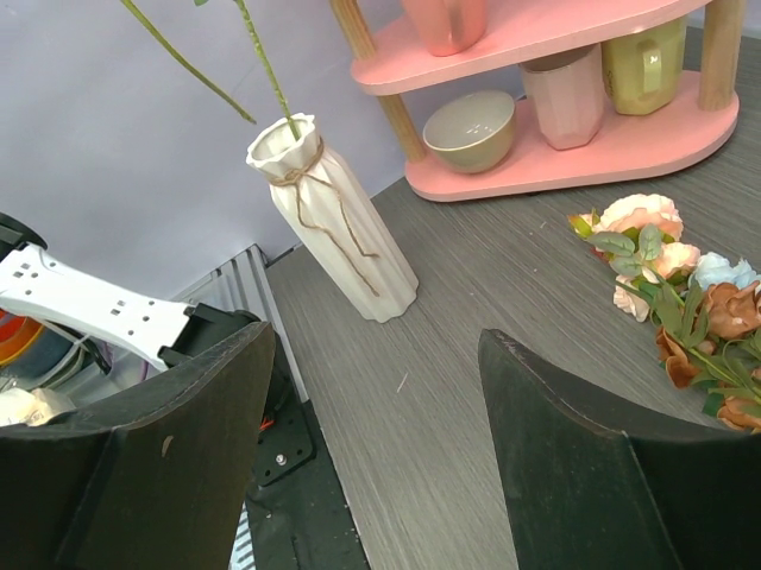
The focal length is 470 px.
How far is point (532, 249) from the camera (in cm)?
52.0
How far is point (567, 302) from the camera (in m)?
0.460
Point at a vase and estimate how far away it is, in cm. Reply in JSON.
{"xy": [321, 198], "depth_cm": 41.6}
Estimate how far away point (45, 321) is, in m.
0.691
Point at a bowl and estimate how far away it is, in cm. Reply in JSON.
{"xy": [482, 125], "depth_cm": 59.4}
